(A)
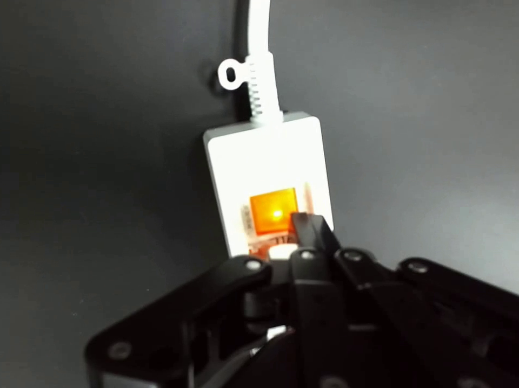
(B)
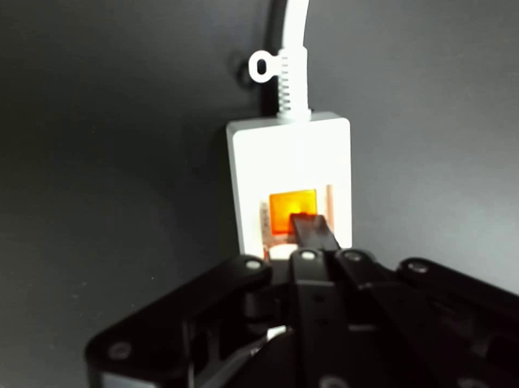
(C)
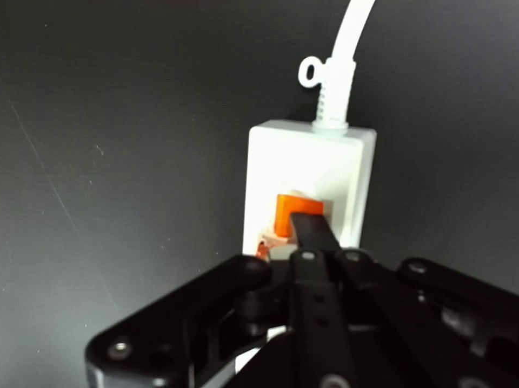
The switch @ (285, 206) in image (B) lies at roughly 6.8 inches from the camera.
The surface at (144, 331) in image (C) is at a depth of 3.5 inches.
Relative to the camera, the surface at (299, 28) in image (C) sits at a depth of 7.4 inches.
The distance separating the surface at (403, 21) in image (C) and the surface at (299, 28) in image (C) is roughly 1.8 inches.
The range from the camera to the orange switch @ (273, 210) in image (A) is 7.0 inches.
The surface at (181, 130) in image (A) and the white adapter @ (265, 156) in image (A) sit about 1.9 inches from each other.
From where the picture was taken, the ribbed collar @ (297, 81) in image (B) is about 6.6 inches away.
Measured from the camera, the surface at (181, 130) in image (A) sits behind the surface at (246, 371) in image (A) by 4.4 inches.
